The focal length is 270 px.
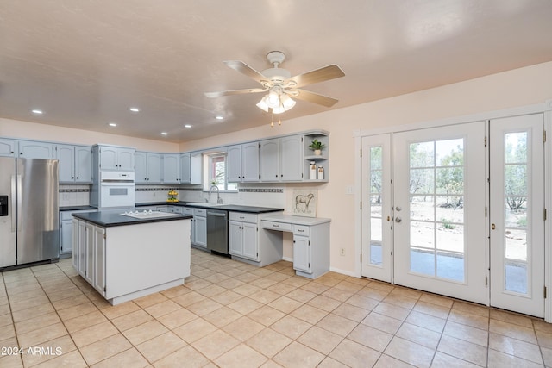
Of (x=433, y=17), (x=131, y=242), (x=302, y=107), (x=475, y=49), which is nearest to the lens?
(x=433, y=17)

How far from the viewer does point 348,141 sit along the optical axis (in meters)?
3.81

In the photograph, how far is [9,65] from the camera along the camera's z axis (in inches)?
97.0

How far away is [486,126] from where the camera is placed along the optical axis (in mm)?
2773

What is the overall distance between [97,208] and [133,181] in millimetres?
814

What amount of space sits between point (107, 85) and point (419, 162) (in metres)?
3.73

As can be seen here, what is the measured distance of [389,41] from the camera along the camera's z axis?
82.6 inches

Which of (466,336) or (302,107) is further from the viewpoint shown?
(302,107)

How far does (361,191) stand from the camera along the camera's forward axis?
3664mm

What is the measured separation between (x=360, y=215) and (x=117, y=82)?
336cm

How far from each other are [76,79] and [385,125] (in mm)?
3605

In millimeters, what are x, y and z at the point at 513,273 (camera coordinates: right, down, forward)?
(2392, 903, 2670)

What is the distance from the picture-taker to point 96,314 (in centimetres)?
263

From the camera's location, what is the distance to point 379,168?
353 cm

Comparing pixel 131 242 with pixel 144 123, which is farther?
pixel 144 123

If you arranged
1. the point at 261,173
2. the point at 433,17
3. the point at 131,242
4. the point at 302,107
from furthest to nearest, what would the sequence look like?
1. the point at 261,173
2. the point at 302,107
3. the point at 131,242
4. the point at 433,17

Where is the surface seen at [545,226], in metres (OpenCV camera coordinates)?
(2.55, 0.40, 2.51)

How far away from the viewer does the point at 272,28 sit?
1.89m

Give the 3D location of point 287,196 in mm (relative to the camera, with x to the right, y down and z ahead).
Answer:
(202, 224, 4602)

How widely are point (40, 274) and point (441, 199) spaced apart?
5473 mm

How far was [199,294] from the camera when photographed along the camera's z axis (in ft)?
10.3

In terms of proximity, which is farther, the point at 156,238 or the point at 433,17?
the point at 156,238

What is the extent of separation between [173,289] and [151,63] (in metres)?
2.57
